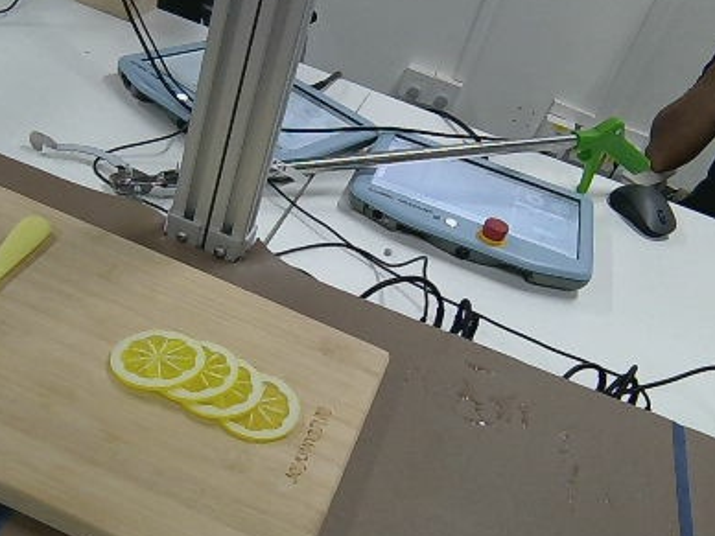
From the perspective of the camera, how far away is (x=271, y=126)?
0.609 metres

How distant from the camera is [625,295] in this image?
1.047 meters

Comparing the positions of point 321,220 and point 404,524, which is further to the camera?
point 321,220

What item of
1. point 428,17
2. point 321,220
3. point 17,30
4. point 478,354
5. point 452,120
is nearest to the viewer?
point 478,354

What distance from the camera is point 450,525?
0.528 meters

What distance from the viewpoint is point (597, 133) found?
117.4cm

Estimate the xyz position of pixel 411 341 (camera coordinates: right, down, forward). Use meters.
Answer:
(0.042, 0.058, 0.669)

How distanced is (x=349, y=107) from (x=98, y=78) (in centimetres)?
34.7

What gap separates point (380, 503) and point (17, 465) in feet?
0.709

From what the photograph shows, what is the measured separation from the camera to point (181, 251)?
65.7 centimetres

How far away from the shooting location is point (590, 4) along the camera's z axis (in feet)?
7.857

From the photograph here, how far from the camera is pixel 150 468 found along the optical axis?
1.549ft

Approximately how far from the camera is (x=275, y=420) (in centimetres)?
52.6

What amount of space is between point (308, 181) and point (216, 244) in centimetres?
38.9

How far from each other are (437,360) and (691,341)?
1.556 ft

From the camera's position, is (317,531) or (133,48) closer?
(317,531)

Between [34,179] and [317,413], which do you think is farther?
[34,179]

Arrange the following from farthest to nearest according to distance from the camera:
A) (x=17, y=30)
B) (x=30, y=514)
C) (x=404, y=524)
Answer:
(x=17, y=30) → (x=404, y=524) → (x=30, y=514)

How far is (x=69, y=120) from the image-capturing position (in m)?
0.993

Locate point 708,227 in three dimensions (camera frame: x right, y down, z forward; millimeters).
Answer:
(516, -59, 1284)

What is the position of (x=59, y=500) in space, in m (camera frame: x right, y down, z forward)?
(-0.157, 0.122, 0.438)

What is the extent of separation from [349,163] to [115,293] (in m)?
0.490

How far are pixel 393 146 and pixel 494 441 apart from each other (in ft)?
1.943
